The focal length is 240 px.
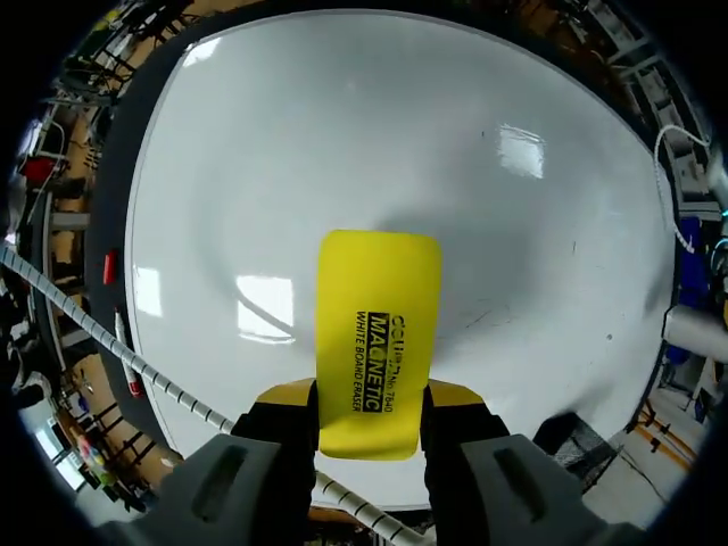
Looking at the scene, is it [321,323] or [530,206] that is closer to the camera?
[321,323]

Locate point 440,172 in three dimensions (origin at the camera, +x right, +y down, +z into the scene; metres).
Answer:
(0.051, -0.076, 0.155)

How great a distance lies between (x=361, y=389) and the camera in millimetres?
86

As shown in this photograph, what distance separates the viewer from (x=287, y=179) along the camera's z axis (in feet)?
0.506

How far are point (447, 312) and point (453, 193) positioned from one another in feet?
0.280

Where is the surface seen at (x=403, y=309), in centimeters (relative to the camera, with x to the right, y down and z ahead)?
(1.2, 1.2, 8.6)

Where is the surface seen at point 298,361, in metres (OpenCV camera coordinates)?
(-0.054, 0.063, 0.169)

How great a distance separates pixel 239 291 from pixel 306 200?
0.278 feet

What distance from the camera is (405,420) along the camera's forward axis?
0.085 metres

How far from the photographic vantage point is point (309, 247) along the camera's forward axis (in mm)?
160

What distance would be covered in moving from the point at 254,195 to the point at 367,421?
162mm

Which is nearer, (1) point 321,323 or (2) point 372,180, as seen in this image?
(1) point 321,323

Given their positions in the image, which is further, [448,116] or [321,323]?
[448,116]

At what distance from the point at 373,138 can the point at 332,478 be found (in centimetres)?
31.6

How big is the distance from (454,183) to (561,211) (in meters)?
0.110

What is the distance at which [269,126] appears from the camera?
0.488 feet

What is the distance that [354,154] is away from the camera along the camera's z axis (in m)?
0.153

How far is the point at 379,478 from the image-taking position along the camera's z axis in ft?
0.612

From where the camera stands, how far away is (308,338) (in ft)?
0.549

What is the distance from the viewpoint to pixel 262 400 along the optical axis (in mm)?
73

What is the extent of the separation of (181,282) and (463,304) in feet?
0.764
